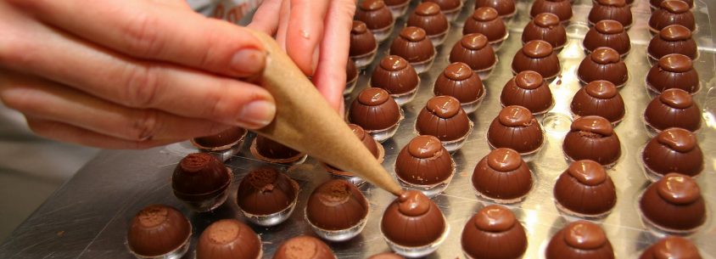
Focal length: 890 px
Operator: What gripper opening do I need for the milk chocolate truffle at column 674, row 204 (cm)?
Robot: Approximately 2.8 centimeters.
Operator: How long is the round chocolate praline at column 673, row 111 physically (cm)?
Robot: Approximately 2.7 centimeters.
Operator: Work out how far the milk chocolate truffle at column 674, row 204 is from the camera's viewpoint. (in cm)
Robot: Approximately 37.8 centimeters.
